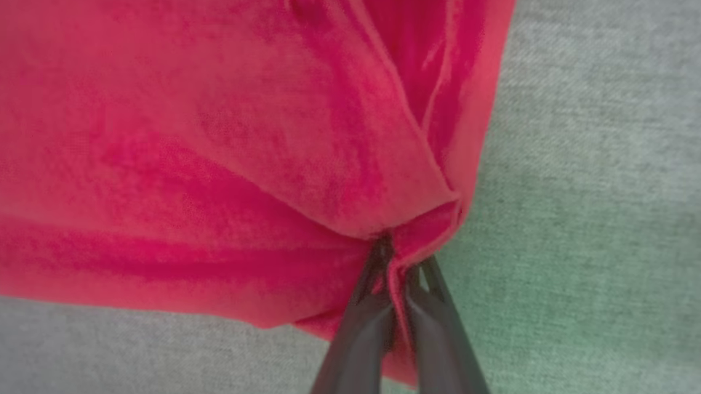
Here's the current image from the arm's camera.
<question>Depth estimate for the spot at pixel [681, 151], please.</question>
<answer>Approx. 0.073 meters.</answer>
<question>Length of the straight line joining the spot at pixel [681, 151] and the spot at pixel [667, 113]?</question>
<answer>Approx. 0.010 meters.</answer>
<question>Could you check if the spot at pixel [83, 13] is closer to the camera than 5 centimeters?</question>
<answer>No.</answer>
